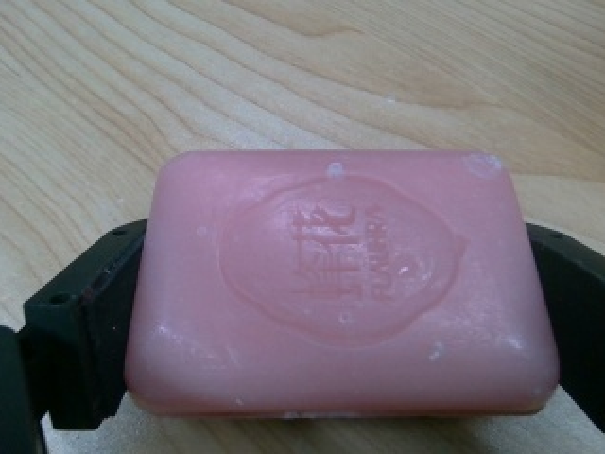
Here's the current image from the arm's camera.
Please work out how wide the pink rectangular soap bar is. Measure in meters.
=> 0.048 m
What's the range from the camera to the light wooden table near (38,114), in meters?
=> 0.126 m
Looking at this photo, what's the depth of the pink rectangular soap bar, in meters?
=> 0.070 m
